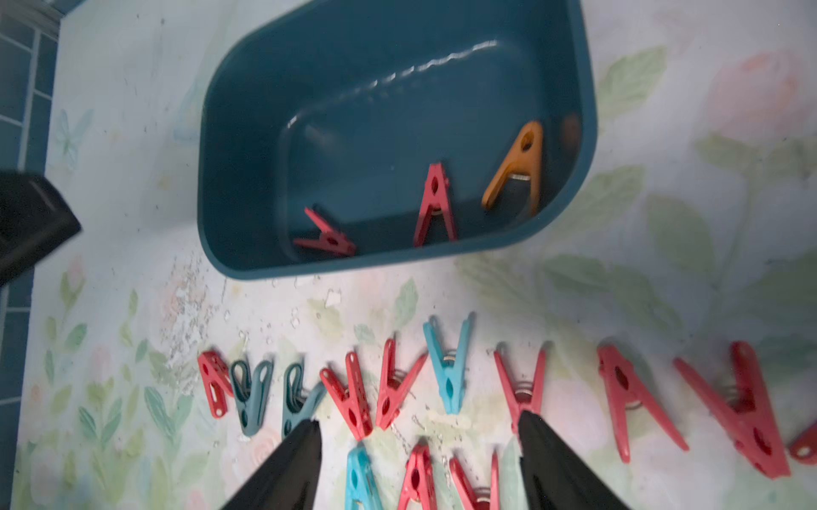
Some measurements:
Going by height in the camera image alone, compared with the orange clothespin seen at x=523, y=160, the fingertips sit lower.
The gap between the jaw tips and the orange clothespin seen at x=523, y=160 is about 6.1in.
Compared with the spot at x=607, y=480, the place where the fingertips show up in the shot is higher.
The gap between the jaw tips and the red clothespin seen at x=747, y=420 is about 6.7in.
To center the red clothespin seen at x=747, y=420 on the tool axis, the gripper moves 6.4in right and 1.5in down.
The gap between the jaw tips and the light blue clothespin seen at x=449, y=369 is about 3.7in.
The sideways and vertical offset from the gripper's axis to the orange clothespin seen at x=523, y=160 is 2.7in right and 2.4in up.
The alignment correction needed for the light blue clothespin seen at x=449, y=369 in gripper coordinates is 0.9in right and 2.0in down.
